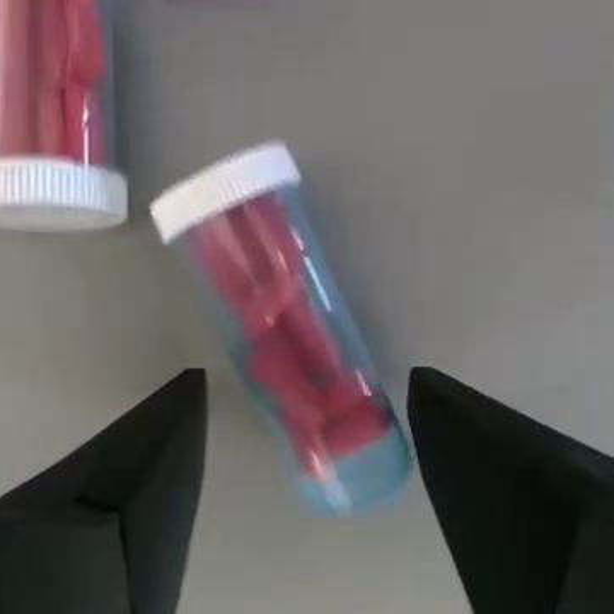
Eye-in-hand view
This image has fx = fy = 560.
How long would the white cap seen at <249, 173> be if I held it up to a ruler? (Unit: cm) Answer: roughly 2.5 centimeters
